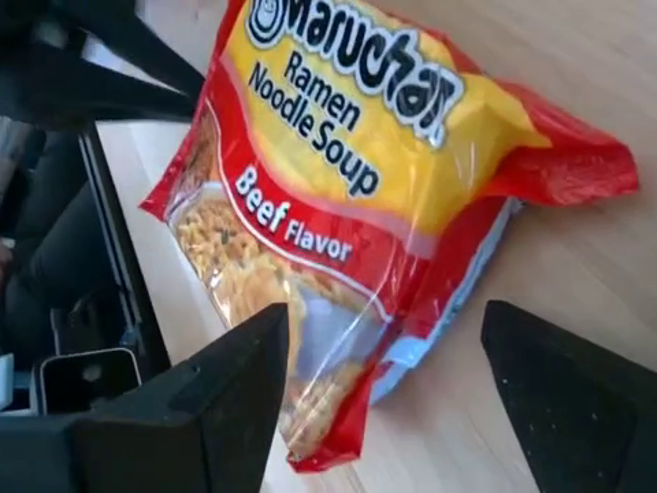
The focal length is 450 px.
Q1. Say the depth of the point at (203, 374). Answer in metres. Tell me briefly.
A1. Approximately 0.068 m.

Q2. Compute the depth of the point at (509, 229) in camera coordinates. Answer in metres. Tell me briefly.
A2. Close to 0.099 m.

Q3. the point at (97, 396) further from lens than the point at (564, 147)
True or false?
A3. True

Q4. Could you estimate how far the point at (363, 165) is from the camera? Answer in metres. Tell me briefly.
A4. I'd estimate 0.106 m.

